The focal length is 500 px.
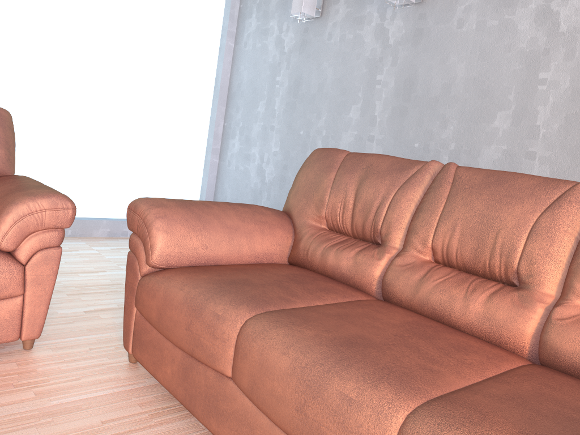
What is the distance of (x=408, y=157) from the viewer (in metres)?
3.09

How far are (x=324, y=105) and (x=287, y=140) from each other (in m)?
0.45

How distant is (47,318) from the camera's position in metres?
2.29

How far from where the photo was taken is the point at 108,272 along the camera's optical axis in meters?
3.15

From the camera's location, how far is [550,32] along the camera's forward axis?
2.48 m

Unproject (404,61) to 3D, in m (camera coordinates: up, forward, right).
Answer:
(0.97, 3.13, 0.71)

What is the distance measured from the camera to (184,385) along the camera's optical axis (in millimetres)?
1616

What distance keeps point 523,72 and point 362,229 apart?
1.33 m

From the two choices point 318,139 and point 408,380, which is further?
point 318,139

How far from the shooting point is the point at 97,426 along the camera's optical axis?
154 centimetres

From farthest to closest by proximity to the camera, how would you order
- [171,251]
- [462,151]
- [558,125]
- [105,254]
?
[105,254] > [462,151] > [558,125] > [171,251]

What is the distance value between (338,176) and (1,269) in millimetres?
1339

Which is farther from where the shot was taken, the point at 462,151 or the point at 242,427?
the point at 462,151

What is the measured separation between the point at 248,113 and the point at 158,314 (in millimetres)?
2894

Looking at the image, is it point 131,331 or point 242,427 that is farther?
point 131,331

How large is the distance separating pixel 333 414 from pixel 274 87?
11.0ft

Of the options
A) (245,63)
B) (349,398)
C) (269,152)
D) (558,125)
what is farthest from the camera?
(245,63)

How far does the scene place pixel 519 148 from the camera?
101 inches

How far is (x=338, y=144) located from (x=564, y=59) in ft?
4.91

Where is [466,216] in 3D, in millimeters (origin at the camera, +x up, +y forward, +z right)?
(3, 1667, 586)

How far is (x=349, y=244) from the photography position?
1.99 metres

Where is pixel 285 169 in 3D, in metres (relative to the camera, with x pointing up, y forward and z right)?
(0.38, 3.95, -0.04)

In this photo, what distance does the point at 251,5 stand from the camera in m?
4.35
